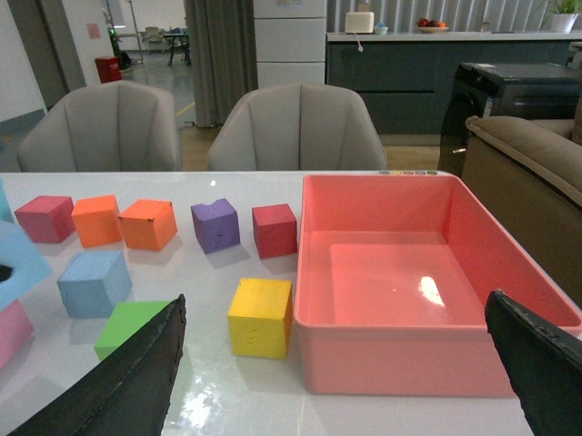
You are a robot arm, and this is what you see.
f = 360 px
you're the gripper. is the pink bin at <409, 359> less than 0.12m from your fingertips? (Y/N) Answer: N
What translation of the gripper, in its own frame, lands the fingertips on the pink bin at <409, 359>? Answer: right by 0.098m / down by 0.200m / forward by 0.144m
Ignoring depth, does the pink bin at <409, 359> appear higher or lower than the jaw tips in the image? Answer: lower
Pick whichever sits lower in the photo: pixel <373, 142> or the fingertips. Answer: the fingertips
